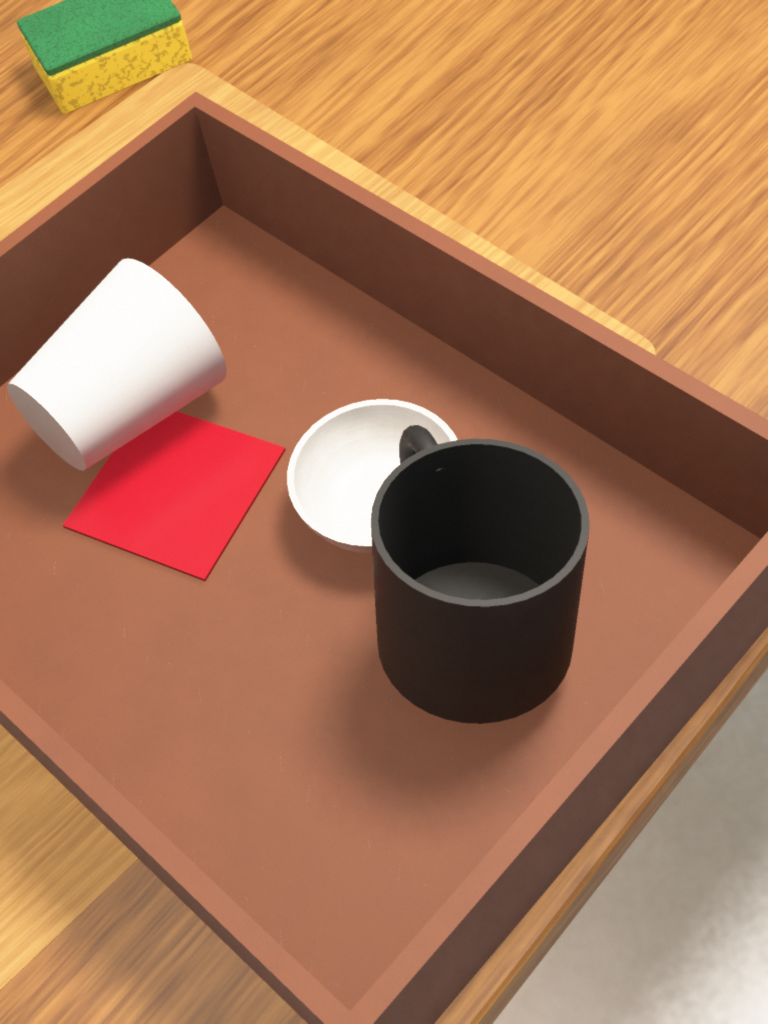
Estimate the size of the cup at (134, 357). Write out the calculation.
True span ≈ 10.1 cm
Opposite edges: (48, 445), (189, 303)
Span in the image = √((189 - 48)² + (445 - 303)²) = 200 px
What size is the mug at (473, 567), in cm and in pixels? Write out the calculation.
True span ≈ 11.7 cm
Opposite edges: (453, 720), (491, 439)
Span in the image = √((491 - 453)² + (720 - 439)²) = 284 px
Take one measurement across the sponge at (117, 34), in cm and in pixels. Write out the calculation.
True span ≈ 9.4 cm
Opposite edges: (36, 69), (177, 10)
Span in the image = √((177 - 36)² + (69 - 10)²) = 153 px
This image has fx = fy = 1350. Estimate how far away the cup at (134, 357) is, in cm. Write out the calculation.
Depth = focal length · true span / span in the image = 1350 · 10.1 / 200 = 68.2 cm
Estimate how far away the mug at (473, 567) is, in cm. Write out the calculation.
Depth = focal length · true span / span in the image = 1350 · 11.7 / 284 = 55.6 cm
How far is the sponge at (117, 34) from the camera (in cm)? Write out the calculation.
Depth = focal length · true span / span in the image = 1350 · 9.4 / 153 = 82.9 cm
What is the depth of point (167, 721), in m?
0.606
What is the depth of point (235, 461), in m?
0.678
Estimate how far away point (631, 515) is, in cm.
63.7
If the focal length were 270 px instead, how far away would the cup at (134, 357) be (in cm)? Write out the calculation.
Depth = focal length · true span / span in the image = 270 · 10.1 / 200 = 13.6 cm
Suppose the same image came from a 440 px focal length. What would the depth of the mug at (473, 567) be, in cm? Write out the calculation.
Depth = focal length · true span / span in the image = 440 · 11.7 / 284 = 18.1 cm
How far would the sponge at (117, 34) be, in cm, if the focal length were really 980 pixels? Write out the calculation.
Depth = focal length · true span / span in the image = 980 · 9.4 / 153 = 60.2 cm
